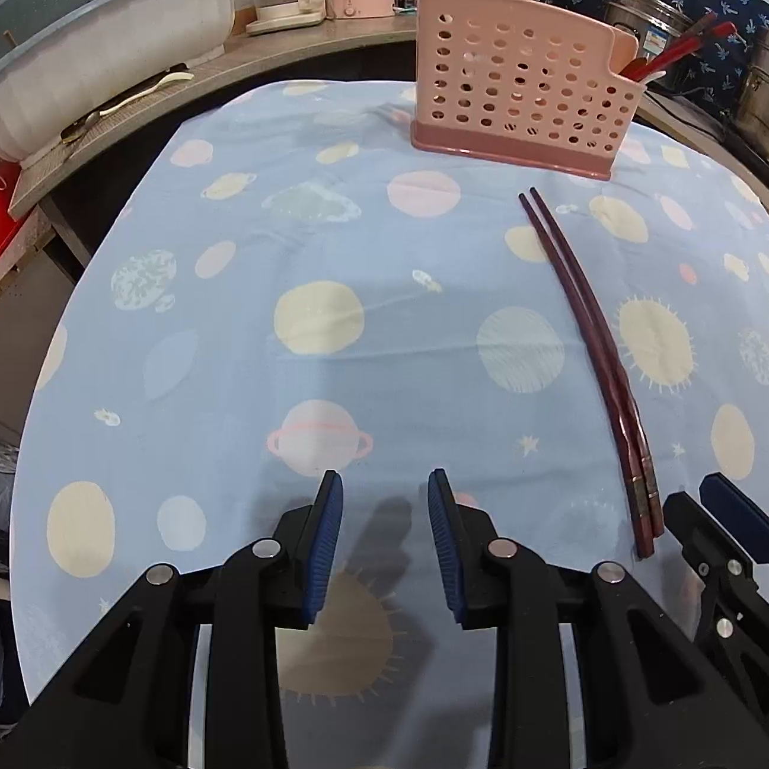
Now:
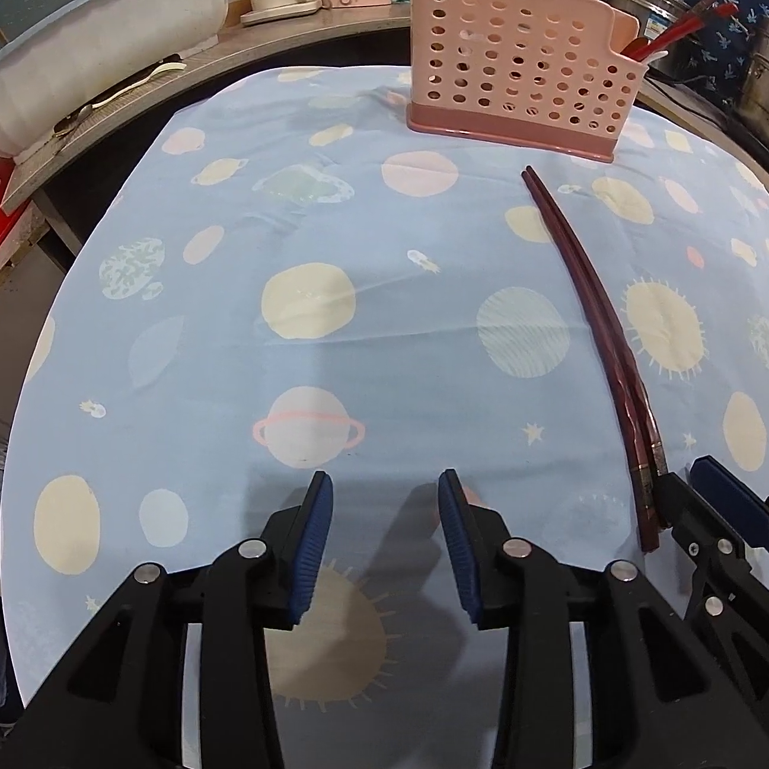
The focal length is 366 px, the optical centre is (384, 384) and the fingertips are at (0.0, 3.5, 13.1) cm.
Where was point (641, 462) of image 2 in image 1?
[635, 474]
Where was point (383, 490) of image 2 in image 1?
[390, 497]
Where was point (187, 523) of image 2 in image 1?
[204, 529]
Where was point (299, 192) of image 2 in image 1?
[307, 211]
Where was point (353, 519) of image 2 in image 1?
[362, 523]
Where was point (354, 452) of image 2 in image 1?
[363, 461]
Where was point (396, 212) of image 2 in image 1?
[401, 232]
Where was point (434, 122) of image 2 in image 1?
[437, 141]
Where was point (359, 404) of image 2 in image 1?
[365, 417]
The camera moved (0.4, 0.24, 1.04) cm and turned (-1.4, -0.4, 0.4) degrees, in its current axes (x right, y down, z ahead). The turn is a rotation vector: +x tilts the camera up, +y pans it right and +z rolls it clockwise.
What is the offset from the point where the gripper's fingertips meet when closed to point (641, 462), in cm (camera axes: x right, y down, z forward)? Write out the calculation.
Match in image 1: (635, 474)
Lens distortion: too large to triangulate
Depth ≈ 13.1 cm
Right of the camera ≈ 11.5 cm
Down from the camera ≈ 3.5 cm
From the fingertips = (right, down, depth) − fingertips = (11.5, 3.5, 13.1) − (0.0, 3.5, 13.1) = (11.5, 0.0, 0.0) cm
Between the fingers? no
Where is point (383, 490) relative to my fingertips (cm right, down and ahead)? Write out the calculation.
Match in image 1: (390, 497)
Lens distortion: small
With the camera's turn undone = (390, 497) rotated by (1.4, 0.4, -0.4) degrees = (393, 487)
Shift in x = 393 − 383 = 10 px
Pixels from centre = 393 − 384 = 9 px
Depth = (focal length × move right − pixels from centre × move ahead) ÷ shift = (366 × 0.4 − 9 × 1.04) ÷ 10 = (146.4 − 9.36) ÷ 10 = 137.04 ÷ 10 = 13.7 cm
Right of the camera = (x − centre x) × depth ÷ focal length = (383 − 384) × 13.7 ÷ 366 = 0.0 cm
Down from the camera = (y − centre y) × depth ÷ focal length = (490 − 384) × 13.7 ÷ 366 = 4.0 cm
From the fingertips = (right, down, depth) − fingertips = (0.0, 4.0, 13.7) − (0.0, 3.5, 13.1) = (0.0, 0.5, 0.6) cm
Between the fingers? yes
